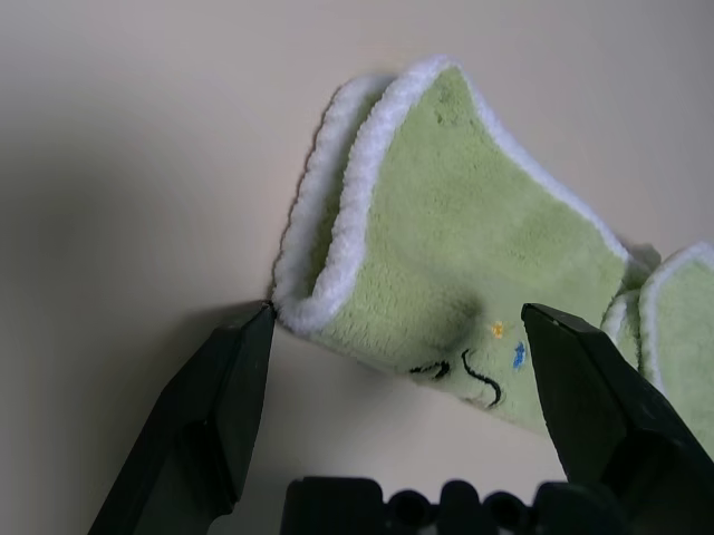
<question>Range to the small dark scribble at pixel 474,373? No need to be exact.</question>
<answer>15 cm</answer>
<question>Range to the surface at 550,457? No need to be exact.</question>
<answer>20 cm</answer>
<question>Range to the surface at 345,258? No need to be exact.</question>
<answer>12 cm</answer>
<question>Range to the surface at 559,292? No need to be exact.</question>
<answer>21 cm</answer>
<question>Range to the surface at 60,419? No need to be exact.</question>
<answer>9 cm</answer>
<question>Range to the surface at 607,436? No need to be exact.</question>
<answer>8 cm</answer>
